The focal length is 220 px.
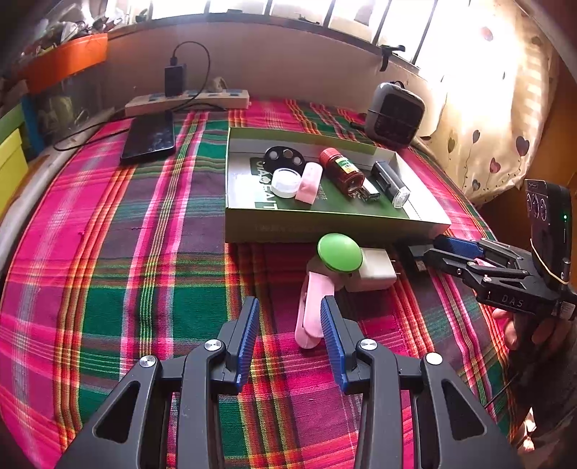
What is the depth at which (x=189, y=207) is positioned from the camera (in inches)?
7.26

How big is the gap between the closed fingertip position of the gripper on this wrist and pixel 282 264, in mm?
43

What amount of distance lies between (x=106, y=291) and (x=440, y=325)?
28.0 centimetres

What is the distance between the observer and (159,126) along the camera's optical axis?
257 mm

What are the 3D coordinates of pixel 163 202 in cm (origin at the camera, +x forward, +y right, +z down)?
(18.3, -11.7, -4.0)

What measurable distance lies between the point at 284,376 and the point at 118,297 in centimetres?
12.5

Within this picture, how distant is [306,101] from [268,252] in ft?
1.591

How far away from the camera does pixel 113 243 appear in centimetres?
14.4

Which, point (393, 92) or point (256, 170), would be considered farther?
point (393, 92)

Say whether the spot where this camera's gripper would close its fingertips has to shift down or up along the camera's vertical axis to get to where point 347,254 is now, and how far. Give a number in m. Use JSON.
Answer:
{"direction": "up", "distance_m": 0.028}

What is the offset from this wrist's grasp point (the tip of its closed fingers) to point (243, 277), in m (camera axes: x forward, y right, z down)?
(0.024, -0.031, -0.012)

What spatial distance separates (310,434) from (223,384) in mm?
81

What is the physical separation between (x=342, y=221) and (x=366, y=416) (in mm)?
139

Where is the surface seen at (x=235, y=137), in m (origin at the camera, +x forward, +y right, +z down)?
(0.235, -0.061, -0.126)

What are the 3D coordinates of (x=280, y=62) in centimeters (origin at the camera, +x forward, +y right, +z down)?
(38.8, -1.8, -42.6)

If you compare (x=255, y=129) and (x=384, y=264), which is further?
(x=255, y=129)

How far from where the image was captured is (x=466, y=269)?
140 millimetres

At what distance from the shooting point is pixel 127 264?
5.42 inches

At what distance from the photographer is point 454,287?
0.194 meters

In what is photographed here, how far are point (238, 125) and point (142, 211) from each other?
0.213 m

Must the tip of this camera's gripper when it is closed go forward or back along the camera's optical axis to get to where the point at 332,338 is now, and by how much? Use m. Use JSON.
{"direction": "back", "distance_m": 0.043}

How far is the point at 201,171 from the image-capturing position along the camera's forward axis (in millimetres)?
215

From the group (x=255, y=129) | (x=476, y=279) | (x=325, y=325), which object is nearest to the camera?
(x=325, y=325)

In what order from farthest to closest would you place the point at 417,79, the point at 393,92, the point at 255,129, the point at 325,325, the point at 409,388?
the point at 417,79
the point at 393,92
the point at 255,129
the point at 325,325
the point at 409,388

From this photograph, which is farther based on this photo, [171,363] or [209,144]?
[209,144]

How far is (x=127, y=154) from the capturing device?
20.3cm

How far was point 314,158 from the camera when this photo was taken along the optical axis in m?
0.271
